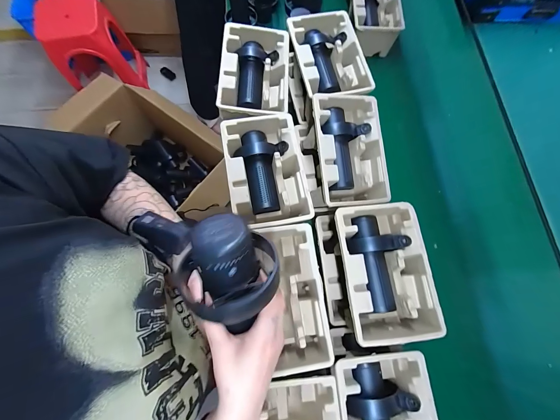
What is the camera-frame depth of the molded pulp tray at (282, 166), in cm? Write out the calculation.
Opposite edges: (260, 115), (275, 226)
True size parallel to the image plane ≈ 21.8 cm
Size in the image = sqrt((275 - 260)^2 + (226 - 115)^2) = 112 px
Focal length ≈ 250 px
Distance from the camera = focal length * true size / size in the image = 250 * 21.8 / 112 = 48.7 cm
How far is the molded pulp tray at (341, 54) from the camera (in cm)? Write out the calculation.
Opposite edges: (318, 13), (342, 94)
True size parallel to the image plane ≈ 19.3 cm
Size in the image = sqrt((342 - 318)^2 + (94 - 13)^2) = 84 px
Distance from the camera = focal length * true size / size in the image = 250 * 19.3 / 84 = 57.4 cm
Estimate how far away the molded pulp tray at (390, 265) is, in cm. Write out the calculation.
Opposite edges: (379, 204), (401, 344)
True size parallel to the image plane ≈ 25.9 cm
Size in the image = sqrt((401 - 379)^2 + (344 - 204)^2) = 142 px
Distance from the camera = focal length * true size / size in the image = 250 * 25.9 / 142 = 45.6 cm
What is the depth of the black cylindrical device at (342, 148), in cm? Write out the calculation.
Opposite edges: (350, 122), (330, 190)
True size parallel to the image plane ≈ 14.8 cm
Size in the image = sqrt((350 - 330)^2 + (190 - 122)^2) = 71 px
Distance from the camera = focal length * true size / size in the image = 250 * 14.8 / 71 = 52.1 cm
